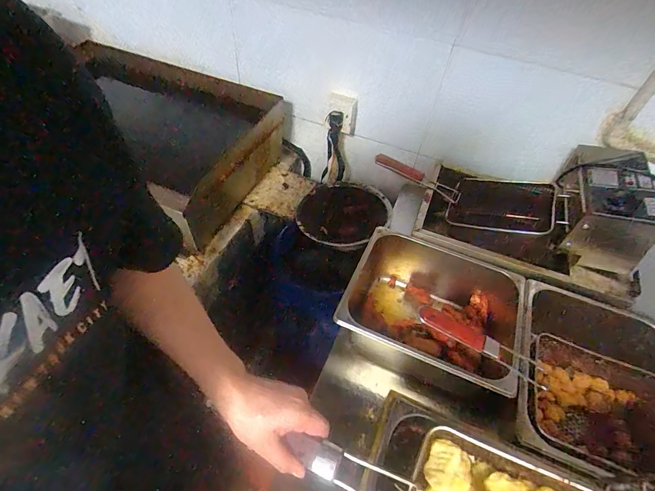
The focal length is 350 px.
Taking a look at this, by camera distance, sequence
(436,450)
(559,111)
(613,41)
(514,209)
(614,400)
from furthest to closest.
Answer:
(514,209), (559,111), (614,400), (613,41), (436,450)

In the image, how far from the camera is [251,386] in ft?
1.380

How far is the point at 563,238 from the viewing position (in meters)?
0.719

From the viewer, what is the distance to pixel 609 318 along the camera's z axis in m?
0.655

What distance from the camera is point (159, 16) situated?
3.322ft

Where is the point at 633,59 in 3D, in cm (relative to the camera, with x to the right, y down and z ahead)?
(52.9, -32.0, 60.0)

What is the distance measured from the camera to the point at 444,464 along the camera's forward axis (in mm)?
422

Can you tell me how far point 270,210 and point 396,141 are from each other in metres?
0.416

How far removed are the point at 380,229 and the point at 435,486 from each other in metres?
0.485

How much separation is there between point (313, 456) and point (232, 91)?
977 mm

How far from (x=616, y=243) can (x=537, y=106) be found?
32.2 cm

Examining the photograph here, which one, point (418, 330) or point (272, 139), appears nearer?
point (418, 330)

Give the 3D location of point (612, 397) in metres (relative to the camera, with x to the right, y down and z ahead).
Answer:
(0.519, 0.276, 0.634)

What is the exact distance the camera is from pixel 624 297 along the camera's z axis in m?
0.668

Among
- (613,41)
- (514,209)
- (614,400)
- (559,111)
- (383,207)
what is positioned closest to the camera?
(613,41)

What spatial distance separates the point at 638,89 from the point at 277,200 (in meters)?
0.849

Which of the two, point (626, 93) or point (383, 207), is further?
point (383, 207)

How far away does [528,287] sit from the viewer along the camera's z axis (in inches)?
27.80

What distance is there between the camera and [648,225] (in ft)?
2.085

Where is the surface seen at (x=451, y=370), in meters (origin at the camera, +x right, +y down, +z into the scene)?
(0.208, 0.210, 0.581)

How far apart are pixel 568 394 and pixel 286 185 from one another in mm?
850

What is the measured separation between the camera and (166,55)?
1.061m

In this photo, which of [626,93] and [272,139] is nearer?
[626,93]
